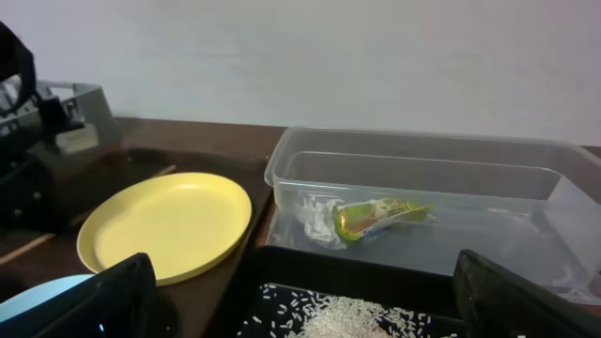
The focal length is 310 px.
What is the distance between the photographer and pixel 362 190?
1.041 ft

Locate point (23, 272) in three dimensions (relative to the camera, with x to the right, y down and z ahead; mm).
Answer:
(-271, 104, 299)

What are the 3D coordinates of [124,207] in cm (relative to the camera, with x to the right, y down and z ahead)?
(-21.4, 5.0, 37.4)

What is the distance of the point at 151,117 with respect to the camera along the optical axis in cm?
66.6

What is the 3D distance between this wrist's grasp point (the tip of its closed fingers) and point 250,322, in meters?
0.190

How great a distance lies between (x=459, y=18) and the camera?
0.474 metres

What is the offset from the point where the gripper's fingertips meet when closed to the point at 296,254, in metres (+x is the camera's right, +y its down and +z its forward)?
(-0.001, 0.043, 0.178)

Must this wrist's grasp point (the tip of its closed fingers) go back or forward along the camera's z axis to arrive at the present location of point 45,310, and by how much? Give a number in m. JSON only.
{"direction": "back", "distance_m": 0.031}

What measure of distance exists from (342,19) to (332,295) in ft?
1.417

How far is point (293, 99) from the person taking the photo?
58.8 centimetres

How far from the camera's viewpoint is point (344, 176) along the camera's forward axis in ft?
1.232

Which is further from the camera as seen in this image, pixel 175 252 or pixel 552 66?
pixel 552 66

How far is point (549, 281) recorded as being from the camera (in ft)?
0.949

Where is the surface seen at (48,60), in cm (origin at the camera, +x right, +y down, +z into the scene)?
(-52.8, -22.7, 63.8)

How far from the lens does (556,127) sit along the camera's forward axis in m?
0.528

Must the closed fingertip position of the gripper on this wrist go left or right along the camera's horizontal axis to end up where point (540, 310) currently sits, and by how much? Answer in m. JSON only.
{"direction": "right", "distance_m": 0.049}

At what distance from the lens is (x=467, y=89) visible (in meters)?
0.523

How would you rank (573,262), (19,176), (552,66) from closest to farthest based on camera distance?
(19,176)
(573,262)
(552,66)

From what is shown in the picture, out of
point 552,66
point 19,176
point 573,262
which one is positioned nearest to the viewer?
point 19,176

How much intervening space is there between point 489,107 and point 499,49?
0.319ft

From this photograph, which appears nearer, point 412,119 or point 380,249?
point 380,249

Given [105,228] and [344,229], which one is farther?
[105,228]

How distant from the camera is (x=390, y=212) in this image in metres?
0.326

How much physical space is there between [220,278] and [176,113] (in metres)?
0.458

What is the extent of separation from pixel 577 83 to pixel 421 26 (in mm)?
269

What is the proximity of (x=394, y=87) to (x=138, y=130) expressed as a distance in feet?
1.657

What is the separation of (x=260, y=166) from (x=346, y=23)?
10.94 inches
